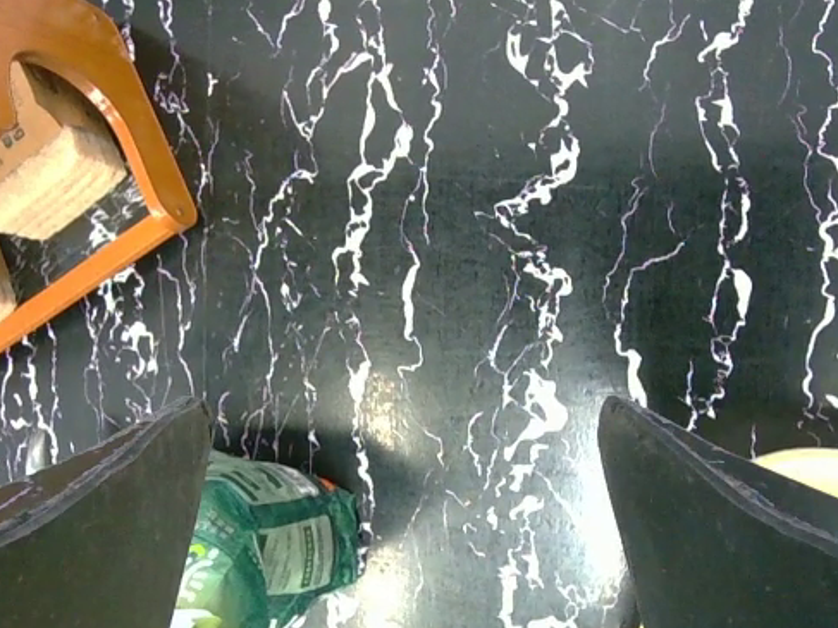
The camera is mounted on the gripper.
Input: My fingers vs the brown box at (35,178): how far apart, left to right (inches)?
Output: 10.2 in left
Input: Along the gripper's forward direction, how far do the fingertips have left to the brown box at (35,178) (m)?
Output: approx. 0.298 m
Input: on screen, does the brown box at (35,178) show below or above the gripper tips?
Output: above
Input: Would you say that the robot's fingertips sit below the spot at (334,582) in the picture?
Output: no
